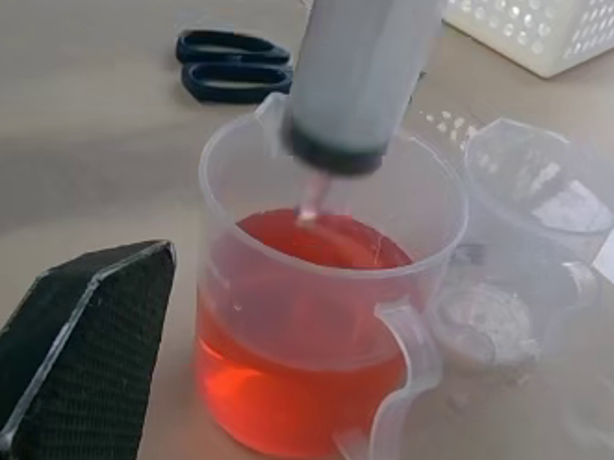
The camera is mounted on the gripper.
| point (449, 188) camera range | 10 inches |
| point (499, 140) camera range | 13 inches |
| point (127, 63) camera range | 18 inches |
| point (175, 56) camera range | 19 inches |
| point (607, 438) camera range | 12 inches |
| point (485, 114) camera range | 20 inches |
